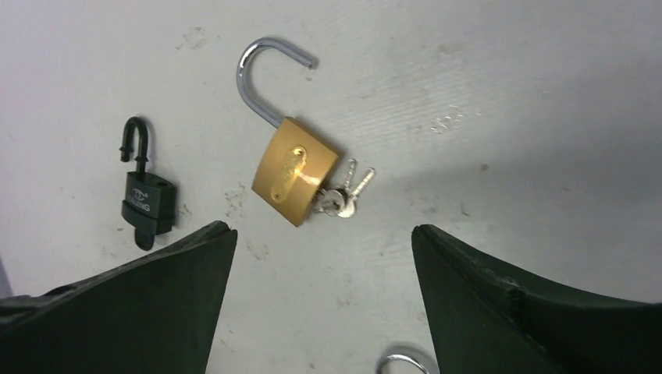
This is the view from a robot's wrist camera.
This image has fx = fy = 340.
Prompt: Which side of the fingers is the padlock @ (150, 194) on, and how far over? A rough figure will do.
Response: left by 16 cm

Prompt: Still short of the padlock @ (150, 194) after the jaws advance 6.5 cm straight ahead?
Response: yes

